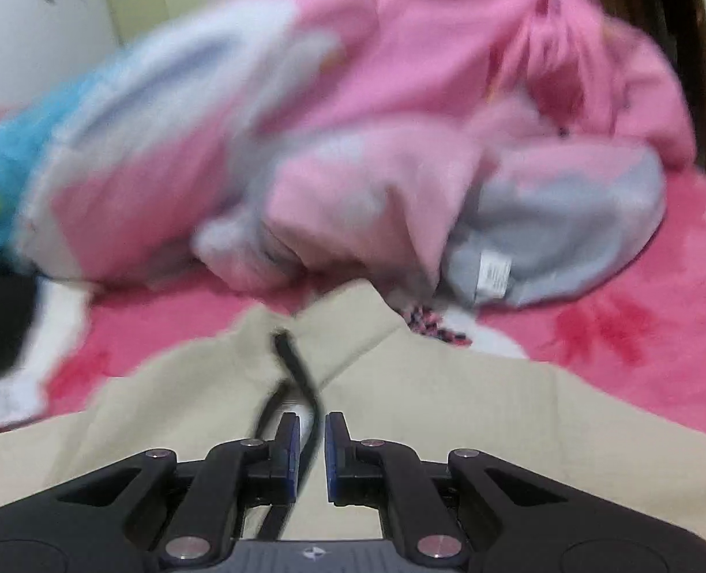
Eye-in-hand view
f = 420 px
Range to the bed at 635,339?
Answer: Estimated at 31.2 centimetres.
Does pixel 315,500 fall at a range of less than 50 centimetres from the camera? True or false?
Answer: True
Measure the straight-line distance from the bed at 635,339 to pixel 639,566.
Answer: Somewhere around 33.5 centimetres.
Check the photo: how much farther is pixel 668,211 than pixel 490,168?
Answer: Around 9.5 centimetres, I think.
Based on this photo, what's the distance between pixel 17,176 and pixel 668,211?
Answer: It's about 99.2 centimetres.
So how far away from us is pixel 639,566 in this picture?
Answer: Close to 4.4 centimetres.
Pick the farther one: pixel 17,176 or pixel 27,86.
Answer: The farther one is pixel 27,86.
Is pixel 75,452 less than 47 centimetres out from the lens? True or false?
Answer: True
